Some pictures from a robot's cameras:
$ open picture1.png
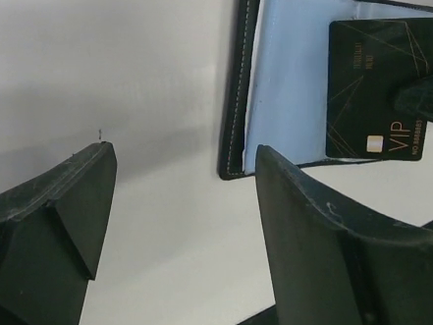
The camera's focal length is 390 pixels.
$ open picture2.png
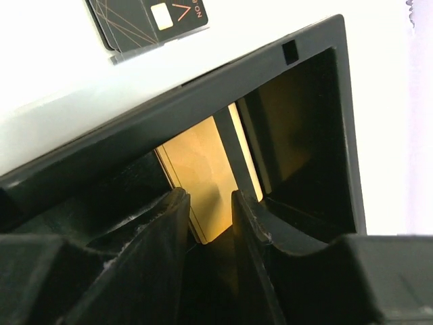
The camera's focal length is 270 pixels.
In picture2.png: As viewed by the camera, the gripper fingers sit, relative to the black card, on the right.
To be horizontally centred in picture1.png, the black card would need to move left.
